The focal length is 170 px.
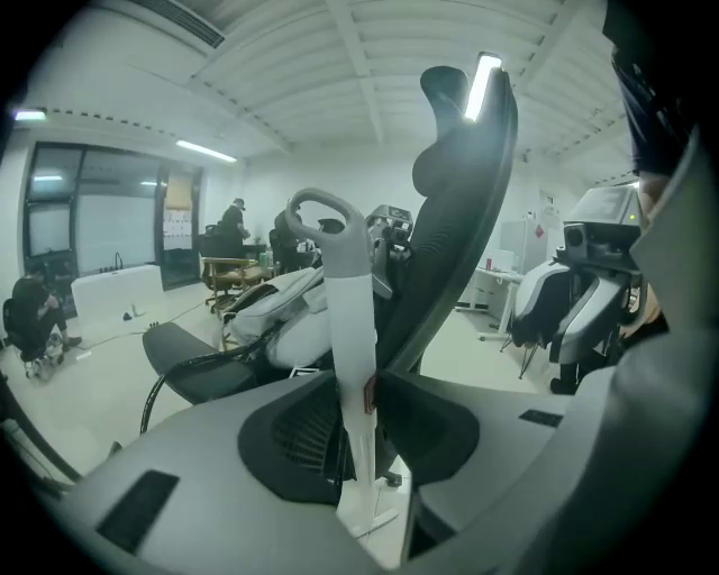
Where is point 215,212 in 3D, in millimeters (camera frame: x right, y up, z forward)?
(-2998, 1500, 2901)

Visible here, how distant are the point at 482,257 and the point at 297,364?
2397 mm

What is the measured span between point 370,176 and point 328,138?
112.9 centimetres

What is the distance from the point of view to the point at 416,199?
8.000ft

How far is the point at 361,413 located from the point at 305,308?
0.693 feet

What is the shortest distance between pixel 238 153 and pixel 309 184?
74.16 inches

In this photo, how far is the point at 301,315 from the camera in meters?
0.291

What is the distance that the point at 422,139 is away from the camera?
2.204 metres

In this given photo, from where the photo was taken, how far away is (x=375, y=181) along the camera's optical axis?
100.26 inches

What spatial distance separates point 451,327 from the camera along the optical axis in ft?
6.375

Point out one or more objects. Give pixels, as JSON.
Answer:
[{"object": "white loop-topped handle", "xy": [343, 302]}]

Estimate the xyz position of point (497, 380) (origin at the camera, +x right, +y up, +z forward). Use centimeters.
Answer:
(115.8, -79.7, 102.2)

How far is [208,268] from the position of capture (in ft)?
5.660

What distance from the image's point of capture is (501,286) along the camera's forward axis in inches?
80.62

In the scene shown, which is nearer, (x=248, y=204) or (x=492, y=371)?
(x=492, y=371)

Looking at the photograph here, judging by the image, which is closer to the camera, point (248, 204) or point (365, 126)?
point (365, 126)

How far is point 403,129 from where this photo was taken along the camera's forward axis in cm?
211.5

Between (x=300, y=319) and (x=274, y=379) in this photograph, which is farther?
(x=274, y=379)
